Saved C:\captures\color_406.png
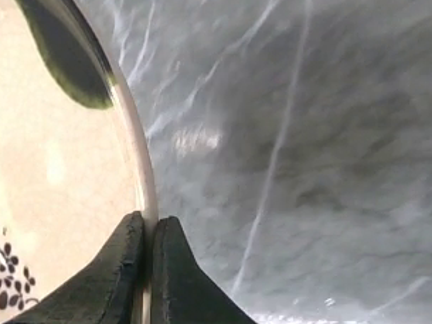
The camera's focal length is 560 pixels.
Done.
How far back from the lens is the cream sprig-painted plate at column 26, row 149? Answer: 8.1 inches
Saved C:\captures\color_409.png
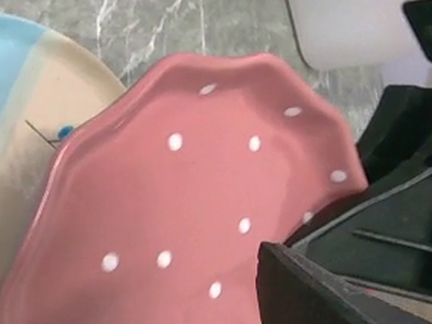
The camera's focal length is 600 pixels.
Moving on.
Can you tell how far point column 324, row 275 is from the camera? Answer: 4.7 inches
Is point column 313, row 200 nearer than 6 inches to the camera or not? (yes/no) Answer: no
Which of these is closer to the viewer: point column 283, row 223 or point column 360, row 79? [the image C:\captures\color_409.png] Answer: point column 283, row 223
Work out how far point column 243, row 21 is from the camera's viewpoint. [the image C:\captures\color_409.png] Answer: 19.4 inches
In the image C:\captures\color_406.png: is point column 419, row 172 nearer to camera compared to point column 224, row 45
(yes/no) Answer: yes
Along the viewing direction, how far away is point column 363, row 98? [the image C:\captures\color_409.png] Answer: 27.4 inches
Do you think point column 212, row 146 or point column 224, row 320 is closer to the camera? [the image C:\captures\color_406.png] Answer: point column 224, row 320
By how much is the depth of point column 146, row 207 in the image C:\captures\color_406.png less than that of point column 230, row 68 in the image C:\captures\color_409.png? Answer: 3.5 inches
